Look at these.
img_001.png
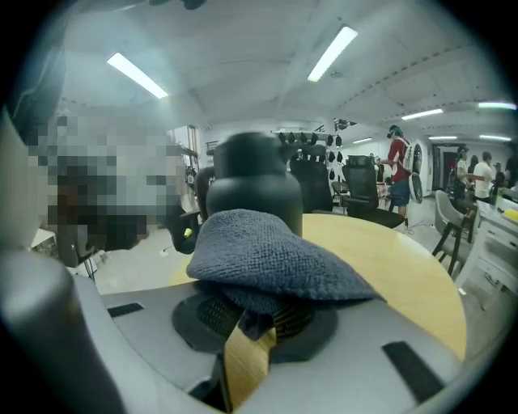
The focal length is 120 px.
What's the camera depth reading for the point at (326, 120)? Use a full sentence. From the lens, the point at (326, 120) is about 2.98 metres away.
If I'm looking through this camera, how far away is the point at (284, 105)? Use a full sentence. As far as I can tell, the point at (284, 105) is 2.82 metres from the camera.
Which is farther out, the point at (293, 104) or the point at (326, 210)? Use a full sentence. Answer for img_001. Between the point at (293, 104) and the point at (326, 210), the one lying at greater depth is the point at (293, 104).
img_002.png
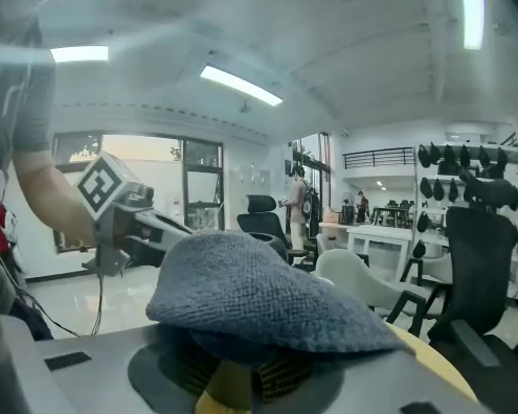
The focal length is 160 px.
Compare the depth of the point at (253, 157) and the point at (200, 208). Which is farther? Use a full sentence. Measured from the camera, the farther of the point at (253, 157) and the point at (200, 208) is the point at (253, 157).
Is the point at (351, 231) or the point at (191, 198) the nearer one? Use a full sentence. Of the point at (351, 231) and the point at (191, 198), the one in front from the camera's view is the point at (351, 231).
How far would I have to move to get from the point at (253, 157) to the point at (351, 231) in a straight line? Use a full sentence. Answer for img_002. As the crow flies, the point at (253, 157) to the point at (351, 231) is 3.27 metres.
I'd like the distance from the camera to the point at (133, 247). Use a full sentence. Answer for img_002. The z-distance from the camera to the point at (133, 247) is 0.18 metres.
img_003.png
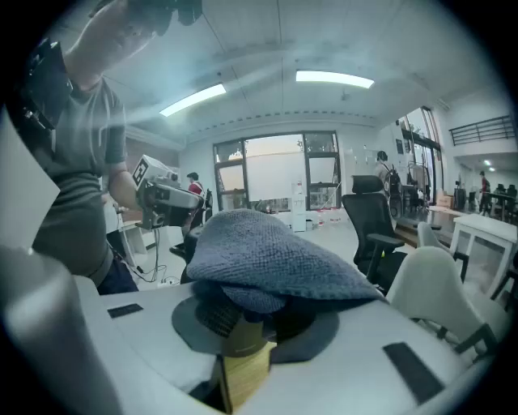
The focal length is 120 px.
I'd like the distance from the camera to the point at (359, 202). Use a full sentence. The point at (359, 202) sits 0.91 metres from the camera.
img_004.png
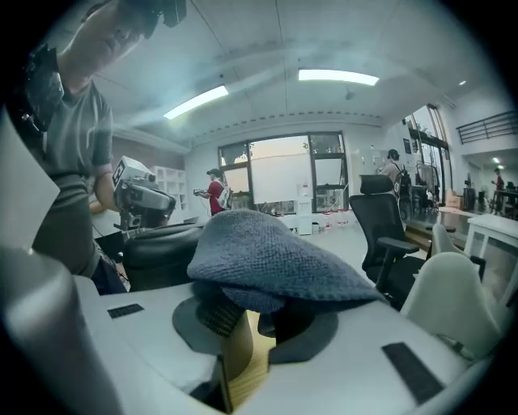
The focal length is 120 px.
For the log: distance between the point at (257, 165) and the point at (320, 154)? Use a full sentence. The 3D distance between the point at (257, 165) and the point at (320, 154) comes to 1.73 metres.
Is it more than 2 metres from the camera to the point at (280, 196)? Yes
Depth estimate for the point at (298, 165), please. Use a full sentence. The picture puts the point at (298, 165) at a depth of 3.10 metres.
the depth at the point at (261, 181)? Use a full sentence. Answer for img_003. Seen from the camera, the point at (261, 181) lies at a depth of 3.37 metres.
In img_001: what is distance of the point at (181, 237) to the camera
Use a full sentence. The point at (181, 237) sits 1.05 metres from the camera.
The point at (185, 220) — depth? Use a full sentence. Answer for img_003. In camera coordinates, the point at (185, 220) has a depth of 0.27 metres.
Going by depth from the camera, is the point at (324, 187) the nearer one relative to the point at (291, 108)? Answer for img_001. Yes
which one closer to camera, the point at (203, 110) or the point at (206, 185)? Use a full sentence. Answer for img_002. Depth-wise, of the point at (203, 110) and the point at (206, 185), the nearer is the point at (203, 110).
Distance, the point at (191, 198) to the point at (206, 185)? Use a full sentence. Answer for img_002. The real-world distance between the point at (191, 198) and the point at (206, 185) is approximately 0.48 metres.
